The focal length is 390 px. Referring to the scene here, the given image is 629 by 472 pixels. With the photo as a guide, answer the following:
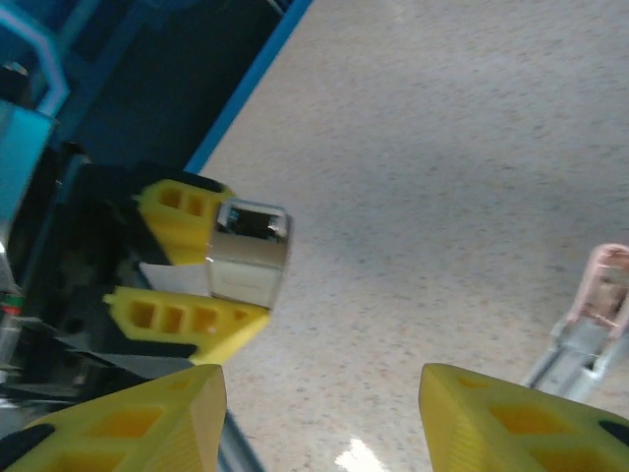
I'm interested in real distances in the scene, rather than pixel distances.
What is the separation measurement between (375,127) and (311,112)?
4.79 inches

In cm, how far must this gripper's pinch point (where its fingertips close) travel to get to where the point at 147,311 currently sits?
8.7

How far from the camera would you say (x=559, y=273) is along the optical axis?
0.247 meters

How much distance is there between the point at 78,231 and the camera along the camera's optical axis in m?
0.152

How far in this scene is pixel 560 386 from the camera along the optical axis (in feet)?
0.693

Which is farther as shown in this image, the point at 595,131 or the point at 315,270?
the point at 315,270

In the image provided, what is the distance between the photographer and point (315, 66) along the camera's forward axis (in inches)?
21.23

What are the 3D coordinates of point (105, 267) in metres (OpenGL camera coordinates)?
(-0.097, -0.013, -0.177)

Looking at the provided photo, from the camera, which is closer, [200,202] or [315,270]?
[200,202]

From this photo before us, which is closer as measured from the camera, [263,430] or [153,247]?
[153,247]

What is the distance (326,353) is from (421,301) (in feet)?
0.310

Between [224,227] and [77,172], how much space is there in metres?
0.082

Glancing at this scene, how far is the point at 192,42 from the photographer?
629 millimetres

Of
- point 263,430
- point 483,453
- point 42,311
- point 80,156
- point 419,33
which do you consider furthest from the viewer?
point 419,33

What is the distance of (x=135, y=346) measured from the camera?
0.455 ft

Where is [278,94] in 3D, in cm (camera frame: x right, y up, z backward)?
(-5.6, 21.6, -57.2)

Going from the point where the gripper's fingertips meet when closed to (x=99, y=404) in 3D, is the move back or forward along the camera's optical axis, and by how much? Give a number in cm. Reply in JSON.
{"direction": "back", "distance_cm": 2.3}

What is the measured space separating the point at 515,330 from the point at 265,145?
15.68 inches

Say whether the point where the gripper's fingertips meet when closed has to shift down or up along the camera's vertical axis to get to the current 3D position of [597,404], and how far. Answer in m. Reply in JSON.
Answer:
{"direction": "down", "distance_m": 0.056}

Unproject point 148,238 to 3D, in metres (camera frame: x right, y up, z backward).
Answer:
(-0.080, 0.001, -0.183)

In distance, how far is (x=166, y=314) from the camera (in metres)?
0.149

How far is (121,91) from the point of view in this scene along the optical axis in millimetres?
593

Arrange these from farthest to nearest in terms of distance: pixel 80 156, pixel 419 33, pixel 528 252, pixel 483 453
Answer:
pixel 419 33 > pixel 528 252 > pixel 80 156 > pixel 483 453

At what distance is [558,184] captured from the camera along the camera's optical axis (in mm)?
270

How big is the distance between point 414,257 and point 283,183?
0.701 ft

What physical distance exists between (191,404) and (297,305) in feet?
1.010

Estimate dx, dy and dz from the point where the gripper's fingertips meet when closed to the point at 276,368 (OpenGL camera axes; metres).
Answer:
(-0.038, -0.085, -0.267)
